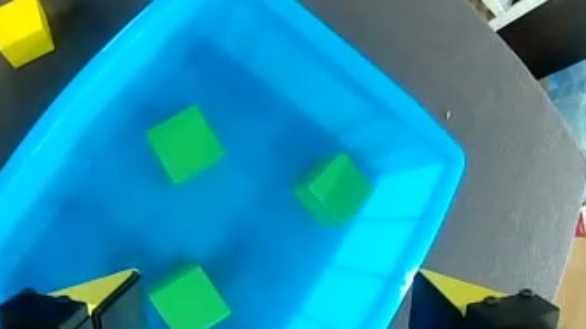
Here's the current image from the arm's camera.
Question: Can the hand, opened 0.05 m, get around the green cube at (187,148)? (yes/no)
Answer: yes

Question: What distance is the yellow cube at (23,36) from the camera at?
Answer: Approximately 0.162 m.

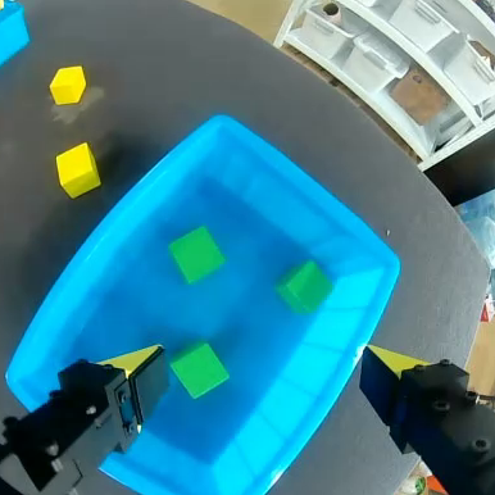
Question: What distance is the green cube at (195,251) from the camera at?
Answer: Approximately 0.173 m.

